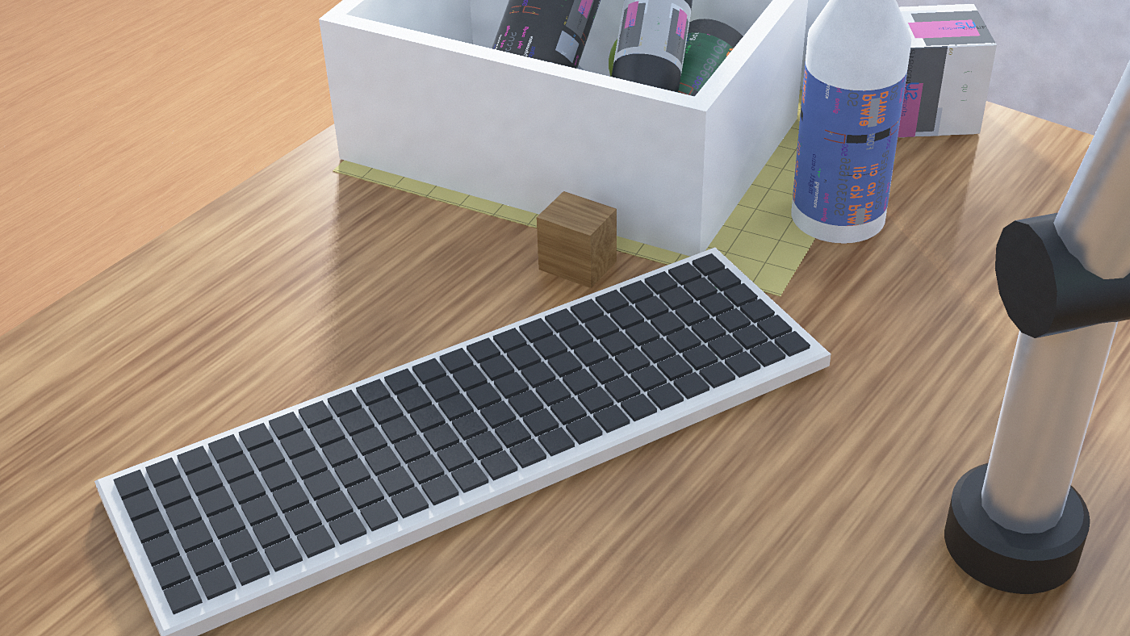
Input: Is the keyboard at 445,439 farther from the camera than the bottle at 652,42, or is it the other way around?
Output: It's the bottle.
Input: What's the depth to the block at 577,239? No need to be exact.
Output: About 97 cm.
Input: Please tell me the depth of the surface at 936,78 as seen from the camera. No need to be exact.
Output: That's 109 cm.
